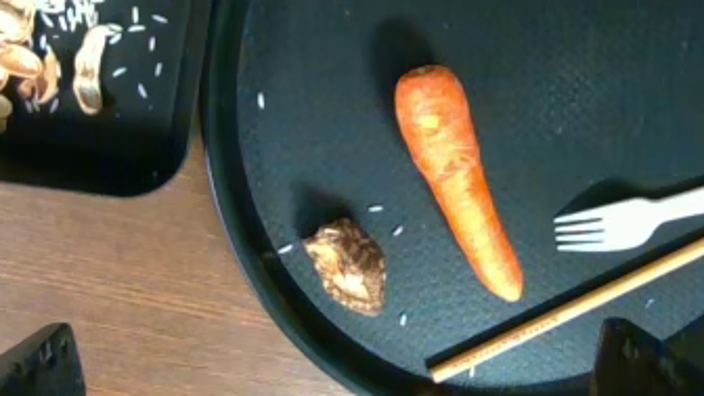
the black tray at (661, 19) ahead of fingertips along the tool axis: 26.2 cm.
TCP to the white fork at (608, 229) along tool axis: 22.1 cm.
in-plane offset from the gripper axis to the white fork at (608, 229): Right by 13.8 cm; down by 13.6 cm.
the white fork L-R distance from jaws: Right by 13.8 cm.
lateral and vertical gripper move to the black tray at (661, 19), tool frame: Right by 16.2 cm; down by 3.6 cm.
